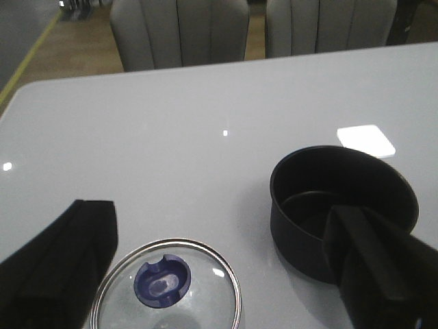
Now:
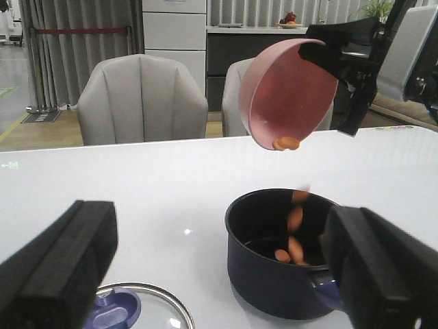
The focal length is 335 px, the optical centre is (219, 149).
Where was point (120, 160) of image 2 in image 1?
[159, 92]
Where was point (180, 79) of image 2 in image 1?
out of view
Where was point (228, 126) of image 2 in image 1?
[272, 40]
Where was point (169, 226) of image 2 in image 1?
[212, 174]
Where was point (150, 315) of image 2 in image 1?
[199, 270]
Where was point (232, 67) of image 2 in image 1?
out of view
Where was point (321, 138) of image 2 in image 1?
[378, 59]
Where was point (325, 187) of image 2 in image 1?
[378, 126]
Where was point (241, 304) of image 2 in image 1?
[283, 264]
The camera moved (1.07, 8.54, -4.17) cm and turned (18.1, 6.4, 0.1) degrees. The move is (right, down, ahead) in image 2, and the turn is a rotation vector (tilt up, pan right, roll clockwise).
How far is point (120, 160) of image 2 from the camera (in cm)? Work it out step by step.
Same point in image 1: (159, 92)
Lens distortion: small
With the camera's turn undone = (159, 92) rotated by (-18.1, -6.4, -0.1) degrees = (119, 199)
Shift in y = 199 − 160 = 39 px
Pixels from centre = 199 − 149 = 50 px
Depth = (focal length × move down − pixels from centre × move ahead) / shift = (335 × 8.54 − 50 × (-4.17)) / 39 = (2860.9 − (-208.5)) / 39 = 3069.4 / 39 = 78.7 cm
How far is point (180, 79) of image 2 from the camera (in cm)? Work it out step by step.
Same point in image 1: out of view, so can't triangulate
Depth by eye ≈ 134.3 cm
